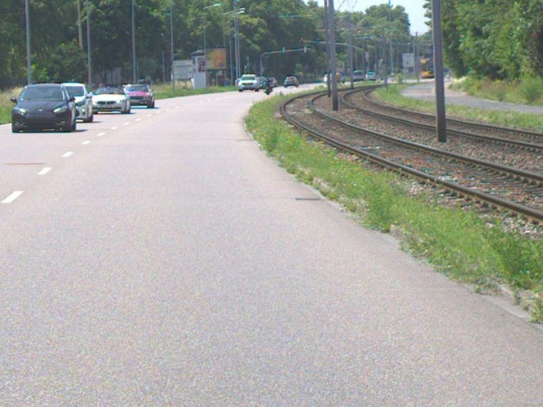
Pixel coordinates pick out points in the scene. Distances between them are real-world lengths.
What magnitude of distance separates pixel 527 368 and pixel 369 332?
1952 millimetres

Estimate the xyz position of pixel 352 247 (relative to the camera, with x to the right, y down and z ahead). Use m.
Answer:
(0.75, 0.40, 21.60)

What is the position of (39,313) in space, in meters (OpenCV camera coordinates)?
(-1.53, 0.72, 15.30)

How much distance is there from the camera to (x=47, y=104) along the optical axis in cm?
7057

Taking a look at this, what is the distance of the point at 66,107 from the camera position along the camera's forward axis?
70.3 m

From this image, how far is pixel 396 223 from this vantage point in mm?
24514

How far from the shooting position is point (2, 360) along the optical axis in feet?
41.5

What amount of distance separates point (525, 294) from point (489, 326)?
6.20 ft

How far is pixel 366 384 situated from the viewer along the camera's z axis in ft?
38.8

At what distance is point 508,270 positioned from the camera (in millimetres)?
17602

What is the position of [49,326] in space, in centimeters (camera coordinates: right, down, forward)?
(-138, 76, 1438)

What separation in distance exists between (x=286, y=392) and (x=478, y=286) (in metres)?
6.42

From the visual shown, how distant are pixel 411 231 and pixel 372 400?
41.3 ft

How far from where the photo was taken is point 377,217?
85.7 feet

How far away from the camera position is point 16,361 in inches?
493

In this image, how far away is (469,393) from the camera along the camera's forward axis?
1146 centimetres
